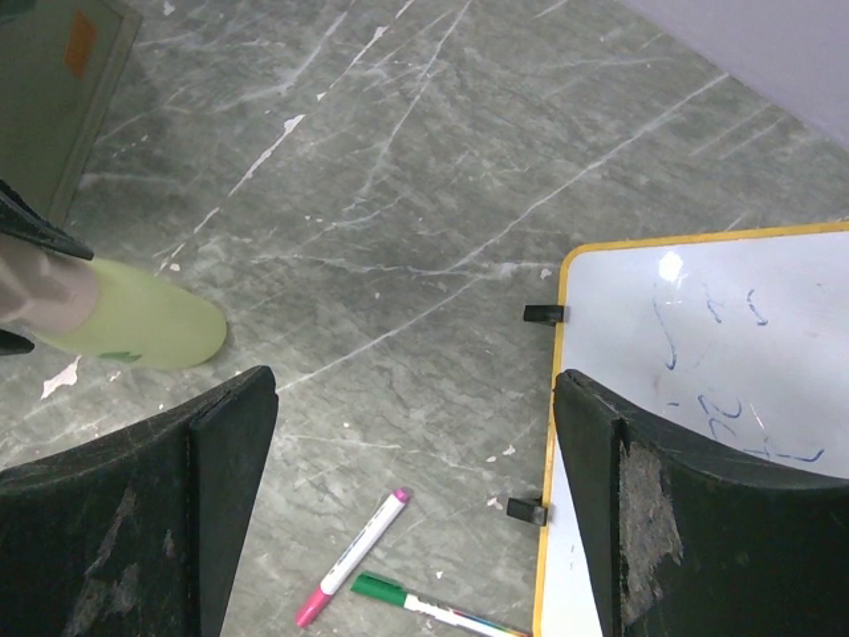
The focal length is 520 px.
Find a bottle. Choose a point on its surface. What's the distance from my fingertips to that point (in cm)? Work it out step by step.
Where the fingertips would meet: pixel (423, 373), depth: about 14.9 cm
Bottle: pixel (101, 308), depth: about 29.5 cm
Ahead = object depth - fingertip depth = 29.5 - 14.9 = 14.6 cm
Right of the fingertips: about -18.7 cm
Down from the fingertips: about -2.0 cm
Total distance = sqrt(ahead^2 + right^2 + down^2) = sqrt(14.6^2 + (-18.7)^2 + (-2.0)^2) = 23.8 cm
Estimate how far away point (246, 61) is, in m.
0.48
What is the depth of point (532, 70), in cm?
47.2
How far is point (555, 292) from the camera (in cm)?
43.3
